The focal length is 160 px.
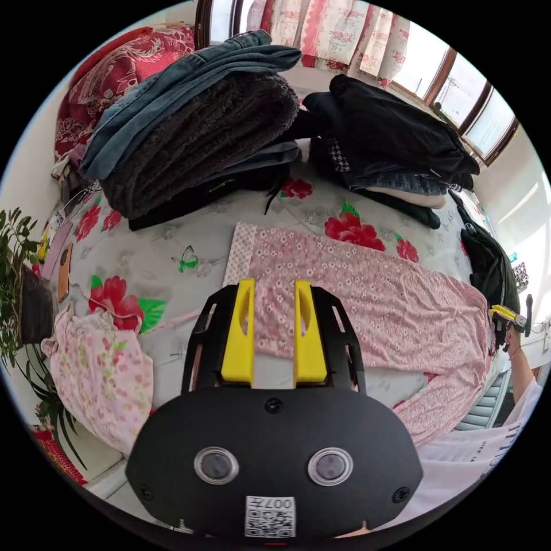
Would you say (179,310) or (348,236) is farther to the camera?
(348,236)

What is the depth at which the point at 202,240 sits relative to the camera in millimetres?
308

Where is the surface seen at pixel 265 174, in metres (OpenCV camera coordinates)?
(-0.029, -0.249, 0.329)

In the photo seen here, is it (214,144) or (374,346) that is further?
(374,346)

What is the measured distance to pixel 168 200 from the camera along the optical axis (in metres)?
0.283

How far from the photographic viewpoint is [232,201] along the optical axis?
0.347 meters

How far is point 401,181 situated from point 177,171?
0.500 meters

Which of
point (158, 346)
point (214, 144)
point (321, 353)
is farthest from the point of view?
point (158, 346)

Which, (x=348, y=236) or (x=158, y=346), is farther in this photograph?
(x=348, y=236)

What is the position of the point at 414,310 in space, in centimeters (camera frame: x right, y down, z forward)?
(33.3, 7.2, 30.6)

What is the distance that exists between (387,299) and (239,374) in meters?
0.358

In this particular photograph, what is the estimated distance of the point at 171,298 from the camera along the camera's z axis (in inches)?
10.50

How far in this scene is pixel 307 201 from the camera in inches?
14.51

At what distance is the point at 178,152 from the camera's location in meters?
0.171

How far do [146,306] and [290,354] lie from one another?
29.3 cm

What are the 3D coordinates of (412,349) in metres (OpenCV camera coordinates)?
(0.314, 0.158, 0.276)

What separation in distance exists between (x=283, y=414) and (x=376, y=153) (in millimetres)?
394

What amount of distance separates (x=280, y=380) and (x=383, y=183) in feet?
1.581

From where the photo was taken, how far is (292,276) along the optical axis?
304 millimetres

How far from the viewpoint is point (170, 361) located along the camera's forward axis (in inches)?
9.14

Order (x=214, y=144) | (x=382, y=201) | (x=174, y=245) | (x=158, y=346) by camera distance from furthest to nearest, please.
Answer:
1. (x=382, y=201)
2. (x=174, y=245)
3. (x=158, y=346)
4. (x=214, y=144)

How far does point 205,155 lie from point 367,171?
0.308 metres

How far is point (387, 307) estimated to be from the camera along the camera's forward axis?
0.991 ft
